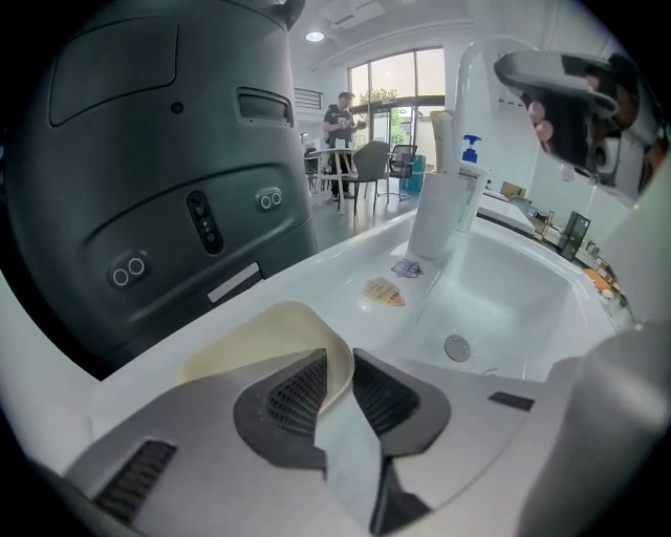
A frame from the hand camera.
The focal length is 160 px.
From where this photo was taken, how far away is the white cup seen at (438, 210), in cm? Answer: Measured from the camera, the white cup seen at (438, 210) is 17.3 cm away.
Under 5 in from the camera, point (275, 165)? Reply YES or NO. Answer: NO
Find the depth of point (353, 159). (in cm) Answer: In camera coordinates, point (353, 159) has a depth of 130.0 cm.
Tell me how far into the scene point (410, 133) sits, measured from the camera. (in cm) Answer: The range from the camera to point (410, 133) is 288.6 cm.
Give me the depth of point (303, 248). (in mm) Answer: From the viewpoint of this photo, point (303, 248) is 365 mm away.
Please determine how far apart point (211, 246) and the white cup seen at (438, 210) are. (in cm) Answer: Taking depth into account, point (211, 246) and the white cup seen at (438, 210) are 31.1 cm apart.
